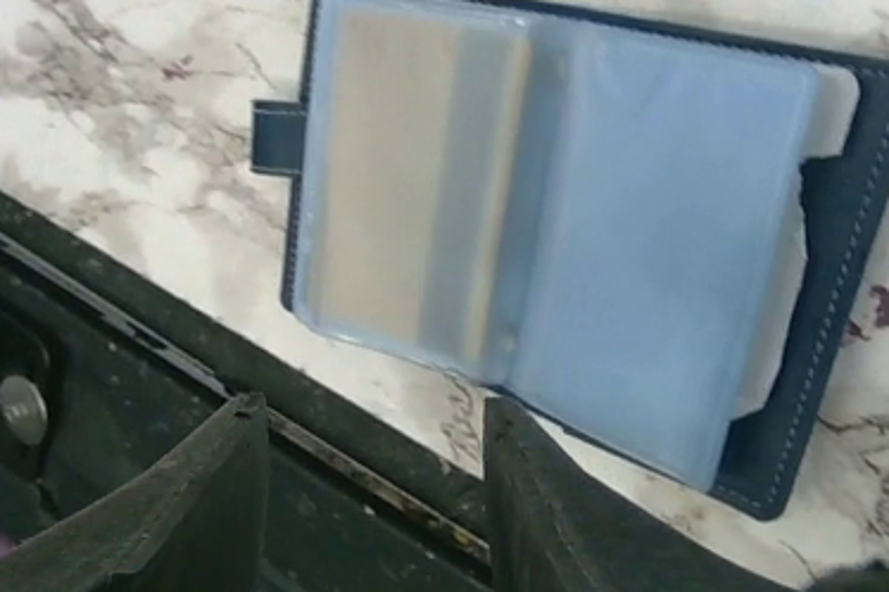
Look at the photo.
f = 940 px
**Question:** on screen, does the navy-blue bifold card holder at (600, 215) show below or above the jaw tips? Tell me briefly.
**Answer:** In the camera image, the navy-blue bifold card holder at (600, 215) is above the jaw tips.

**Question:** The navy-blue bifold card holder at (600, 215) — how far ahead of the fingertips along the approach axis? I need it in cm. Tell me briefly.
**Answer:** About 7.3 cm, forward only.

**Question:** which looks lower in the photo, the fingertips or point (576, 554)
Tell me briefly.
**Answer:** Point (576, 554) is lower in the photo.

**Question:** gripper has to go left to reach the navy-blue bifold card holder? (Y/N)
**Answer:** N

